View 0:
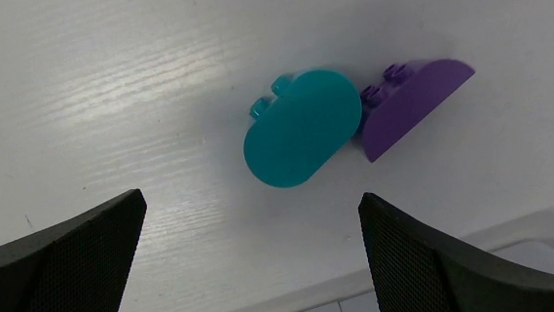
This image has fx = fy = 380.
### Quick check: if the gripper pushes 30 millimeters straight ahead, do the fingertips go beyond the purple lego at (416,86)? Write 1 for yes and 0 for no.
0

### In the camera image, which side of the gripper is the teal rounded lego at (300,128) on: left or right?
Right.

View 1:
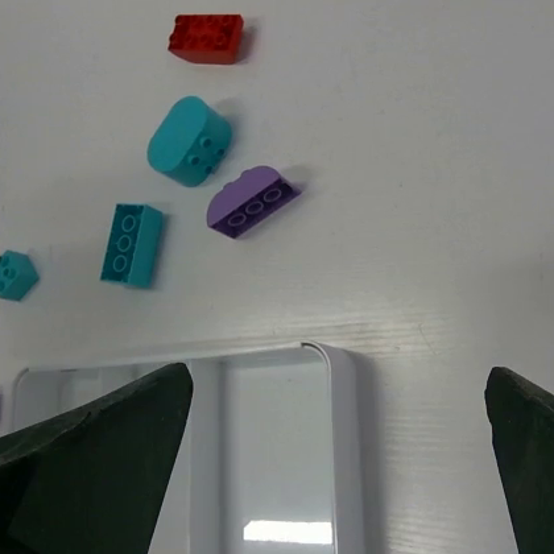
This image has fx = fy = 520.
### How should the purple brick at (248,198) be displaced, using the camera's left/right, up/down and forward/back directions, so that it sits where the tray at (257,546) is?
Right: 8 millimeters, down: 233 millimeters, back: 8 millimeters.

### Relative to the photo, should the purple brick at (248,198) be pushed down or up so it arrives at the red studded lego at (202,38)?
Up.

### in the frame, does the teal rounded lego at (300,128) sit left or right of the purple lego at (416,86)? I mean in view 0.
Left.

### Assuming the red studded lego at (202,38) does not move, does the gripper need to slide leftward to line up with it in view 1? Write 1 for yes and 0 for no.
1

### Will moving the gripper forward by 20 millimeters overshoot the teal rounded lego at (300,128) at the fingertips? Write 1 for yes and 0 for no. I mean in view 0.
0

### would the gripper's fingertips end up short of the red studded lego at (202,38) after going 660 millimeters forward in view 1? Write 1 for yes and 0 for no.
0

